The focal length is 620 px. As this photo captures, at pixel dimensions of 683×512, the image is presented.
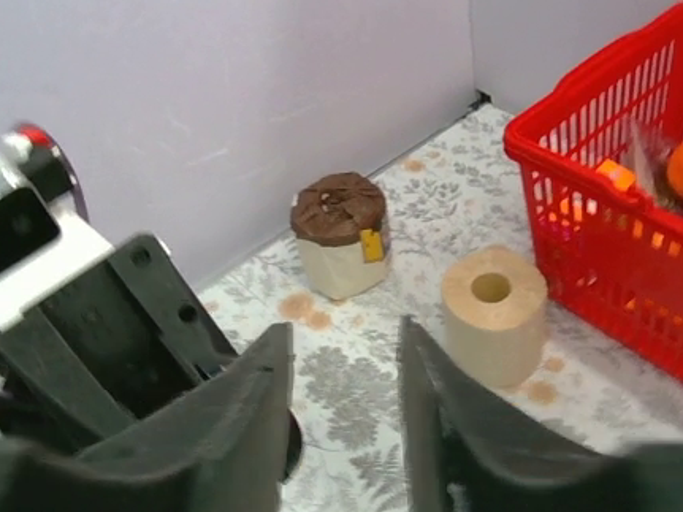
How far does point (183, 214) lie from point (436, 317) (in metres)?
0.366

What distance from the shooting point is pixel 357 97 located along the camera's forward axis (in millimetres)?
923

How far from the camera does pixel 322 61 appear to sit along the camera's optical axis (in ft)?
2.798

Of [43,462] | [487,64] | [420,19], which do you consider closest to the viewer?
[43,462]

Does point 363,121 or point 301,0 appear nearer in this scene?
point 301,0

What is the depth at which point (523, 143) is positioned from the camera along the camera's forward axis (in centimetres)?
57.2

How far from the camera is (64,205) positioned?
0.924ft

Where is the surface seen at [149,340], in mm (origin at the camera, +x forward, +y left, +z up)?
(279, 85, -37)

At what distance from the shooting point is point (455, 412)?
0.295 feet

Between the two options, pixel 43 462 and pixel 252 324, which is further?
pixel 252 324

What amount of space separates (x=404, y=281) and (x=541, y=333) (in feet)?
0.689

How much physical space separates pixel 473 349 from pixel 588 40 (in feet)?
1.566

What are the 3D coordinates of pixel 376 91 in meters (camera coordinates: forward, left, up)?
(0.939, -0.053, 0.249)

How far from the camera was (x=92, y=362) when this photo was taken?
0.268m

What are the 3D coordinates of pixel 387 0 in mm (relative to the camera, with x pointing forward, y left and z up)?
(867, -64, 357)

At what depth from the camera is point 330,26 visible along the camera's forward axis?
2.728ft

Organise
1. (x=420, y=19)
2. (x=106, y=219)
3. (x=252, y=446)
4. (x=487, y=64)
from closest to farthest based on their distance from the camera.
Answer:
(x=252, y=446) < (x=106, y=219) < (x=420, y=19) < (x=487, y=64)

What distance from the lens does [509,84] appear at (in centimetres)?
100.2

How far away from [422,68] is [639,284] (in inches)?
21.10

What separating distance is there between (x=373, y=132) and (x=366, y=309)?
329 millimetres

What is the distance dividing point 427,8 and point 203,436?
932mm

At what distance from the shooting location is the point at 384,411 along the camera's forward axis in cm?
68.0

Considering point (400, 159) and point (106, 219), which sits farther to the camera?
point (400, 159)
